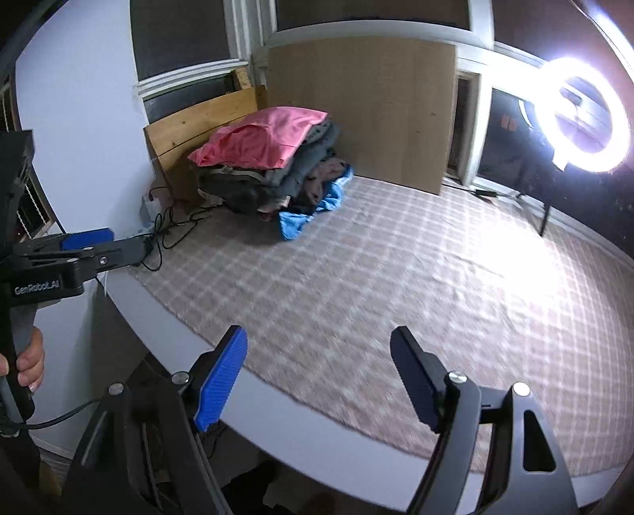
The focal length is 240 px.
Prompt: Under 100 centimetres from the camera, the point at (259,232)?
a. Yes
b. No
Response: a.

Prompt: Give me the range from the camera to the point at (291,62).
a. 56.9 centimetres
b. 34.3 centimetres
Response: a.

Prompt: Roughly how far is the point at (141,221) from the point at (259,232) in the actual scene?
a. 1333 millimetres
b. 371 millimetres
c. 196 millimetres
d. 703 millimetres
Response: b.

